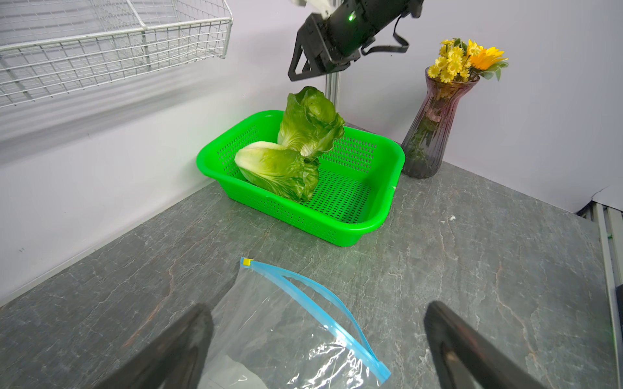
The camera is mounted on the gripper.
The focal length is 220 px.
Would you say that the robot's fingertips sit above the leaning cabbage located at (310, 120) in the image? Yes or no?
No
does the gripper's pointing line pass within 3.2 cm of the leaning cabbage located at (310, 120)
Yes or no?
Yes
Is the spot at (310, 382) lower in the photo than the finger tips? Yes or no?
Yes
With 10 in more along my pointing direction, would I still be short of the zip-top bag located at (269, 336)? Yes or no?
No
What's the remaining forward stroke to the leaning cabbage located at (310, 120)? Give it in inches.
~14.4 in
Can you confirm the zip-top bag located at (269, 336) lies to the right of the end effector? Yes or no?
No
